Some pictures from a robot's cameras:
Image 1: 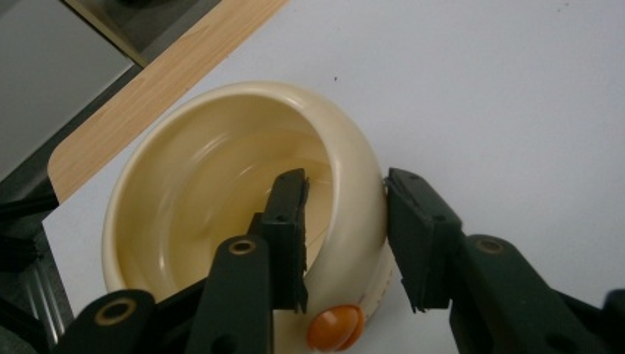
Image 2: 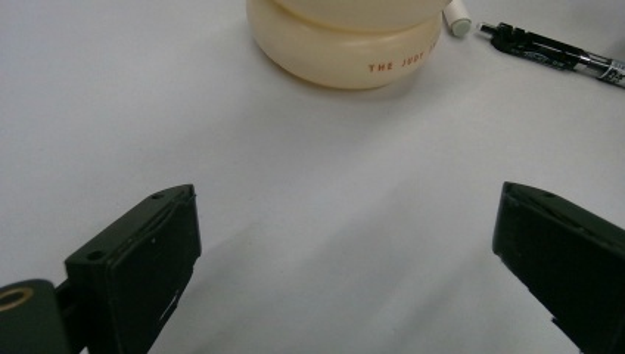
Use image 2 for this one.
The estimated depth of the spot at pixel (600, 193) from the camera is 149 millimeters.
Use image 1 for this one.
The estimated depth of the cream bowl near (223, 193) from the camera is 168 millimeters.
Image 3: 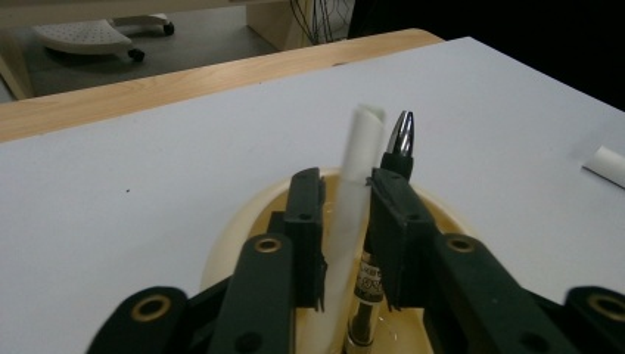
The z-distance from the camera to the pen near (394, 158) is 105 millimeters.
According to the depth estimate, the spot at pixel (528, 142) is 338 millimeters from the camera.
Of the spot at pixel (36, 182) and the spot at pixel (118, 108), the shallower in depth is the spot at pixel (36, 182).
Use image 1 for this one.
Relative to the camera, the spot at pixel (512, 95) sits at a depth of 190 millimeters.
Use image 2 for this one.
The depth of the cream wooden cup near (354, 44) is 139 millimeters.
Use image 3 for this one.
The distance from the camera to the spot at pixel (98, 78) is 1365 millimeters.
